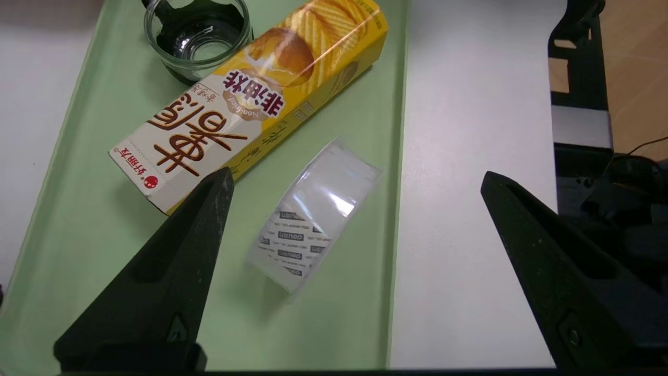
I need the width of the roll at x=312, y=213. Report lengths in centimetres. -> 3.5 cm.
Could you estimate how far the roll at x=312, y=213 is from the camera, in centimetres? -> 17.0 cm.
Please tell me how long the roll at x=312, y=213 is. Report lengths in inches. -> 3.3 in.
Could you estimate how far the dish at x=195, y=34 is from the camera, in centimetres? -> 28.3 cm.
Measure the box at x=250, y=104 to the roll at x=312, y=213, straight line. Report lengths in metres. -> 0.097 m.
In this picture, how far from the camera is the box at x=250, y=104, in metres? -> 0.223 m.
